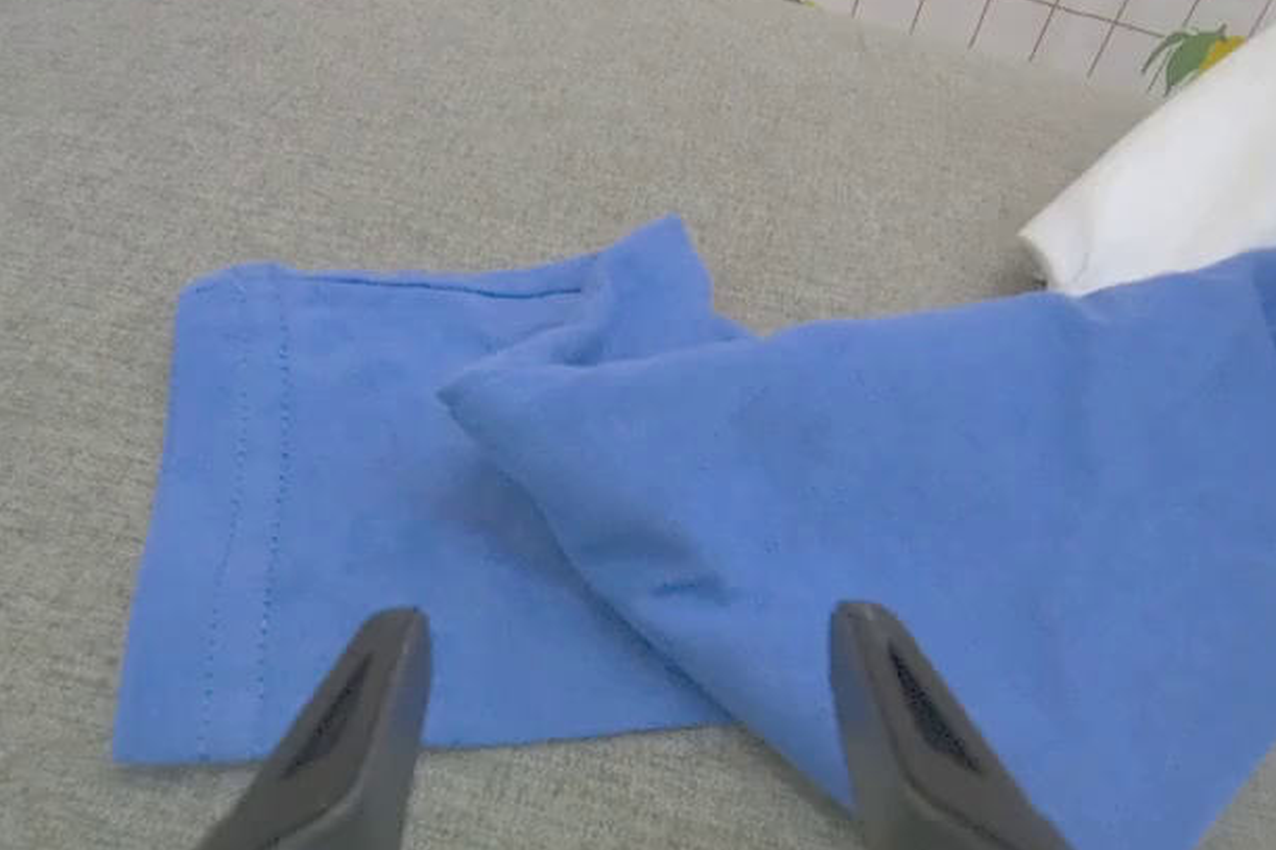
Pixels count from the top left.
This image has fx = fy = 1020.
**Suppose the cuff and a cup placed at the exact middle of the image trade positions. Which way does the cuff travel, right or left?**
right

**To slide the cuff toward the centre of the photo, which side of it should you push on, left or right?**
left

